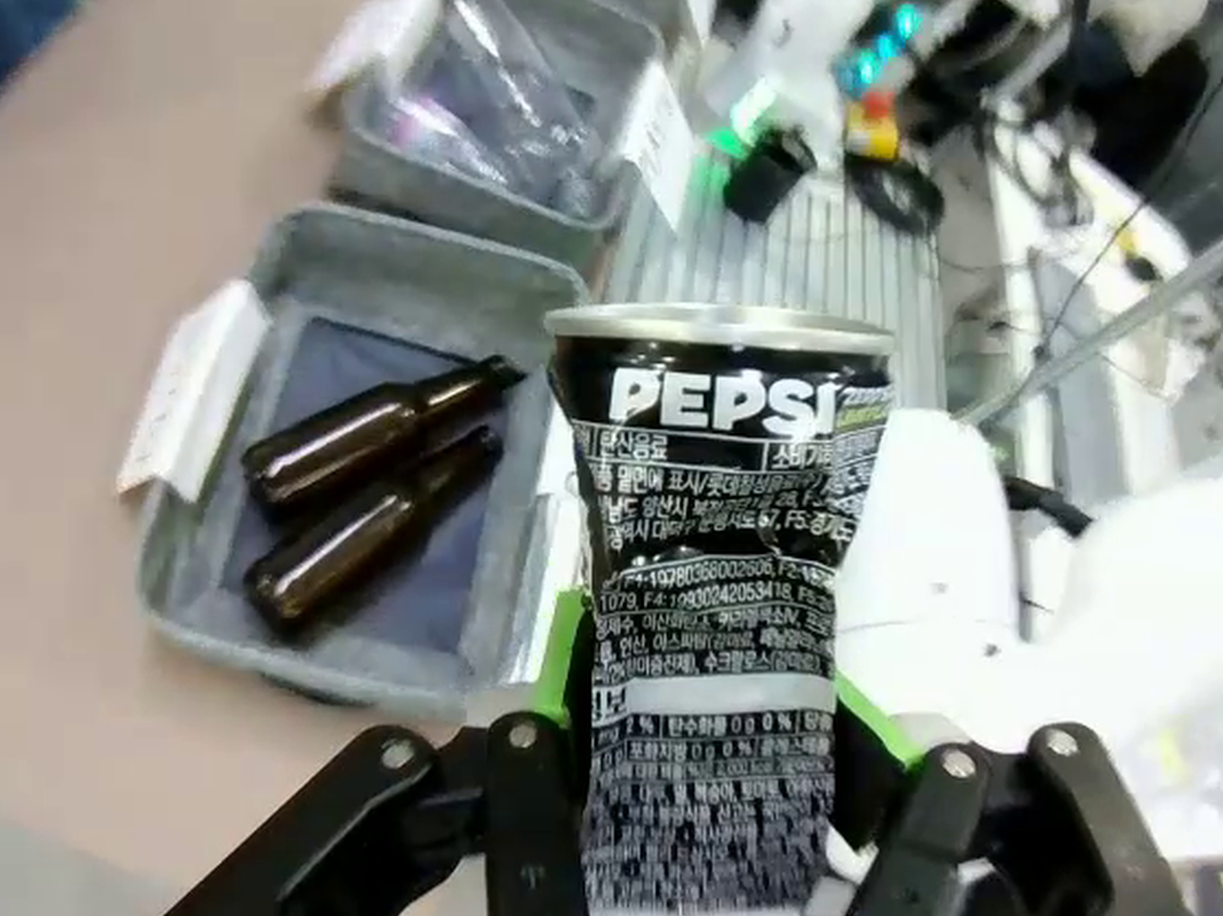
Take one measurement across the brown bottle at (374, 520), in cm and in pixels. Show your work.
Physical size ≈ 4.9 cm
Opposite edges: (356, 495), (400, 556)
Size in pixels = √((400 - 356)² + (556 - 495)²) = 75 px
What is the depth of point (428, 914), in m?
0.428
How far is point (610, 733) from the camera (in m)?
0.107
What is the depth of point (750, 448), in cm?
10.2
